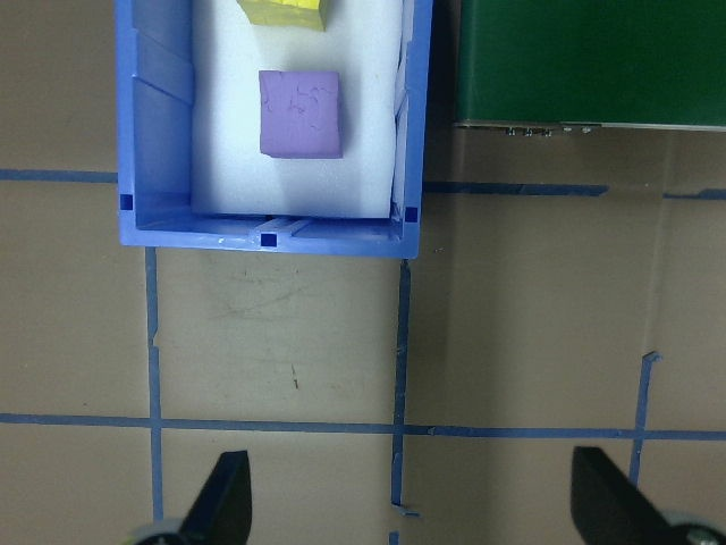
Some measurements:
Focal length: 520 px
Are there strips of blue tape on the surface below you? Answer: Yes, there are.
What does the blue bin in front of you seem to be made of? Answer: Plastic
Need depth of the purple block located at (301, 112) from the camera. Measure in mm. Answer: 384
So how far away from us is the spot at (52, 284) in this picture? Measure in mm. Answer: 501
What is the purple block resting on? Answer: The white padding
